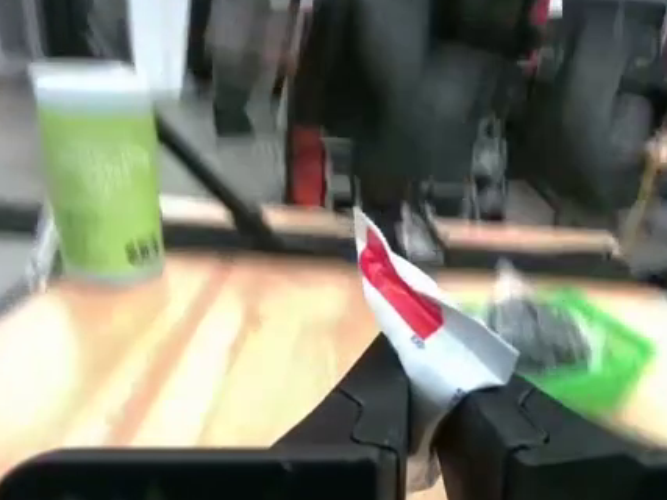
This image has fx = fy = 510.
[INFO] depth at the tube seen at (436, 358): 8 cm
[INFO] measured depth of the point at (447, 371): 8 cm
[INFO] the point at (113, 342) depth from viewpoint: 46 cm
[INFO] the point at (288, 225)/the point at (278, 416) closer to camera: The point at (278, 416)
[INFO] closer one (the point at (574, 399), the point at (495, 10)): The point at (495, 10)
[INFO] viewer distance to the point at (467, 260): 64 cm
